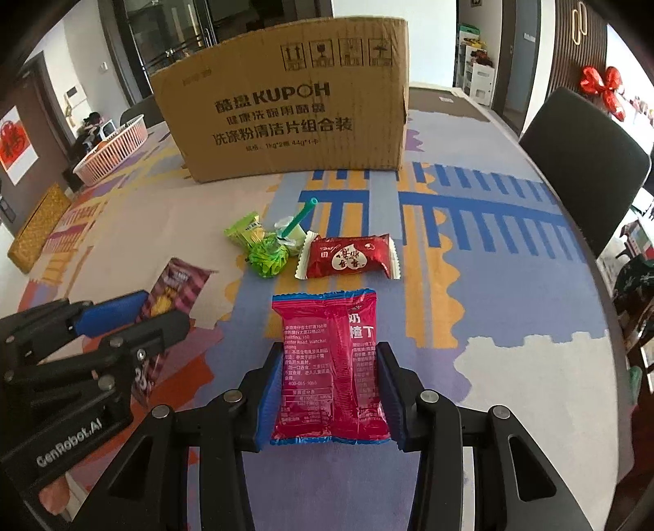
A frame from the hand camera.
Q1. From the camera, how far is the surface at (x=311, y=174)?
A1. about 0.233 m

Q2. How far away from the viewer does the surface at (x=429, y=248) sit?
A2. about 0.171 m

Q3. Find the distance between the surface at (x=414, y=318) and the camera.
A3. about 0.144 m

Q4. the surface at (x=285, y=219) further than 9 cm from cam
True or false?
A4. true

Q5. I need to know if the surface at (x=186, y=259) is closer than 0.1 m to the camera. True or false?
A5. false

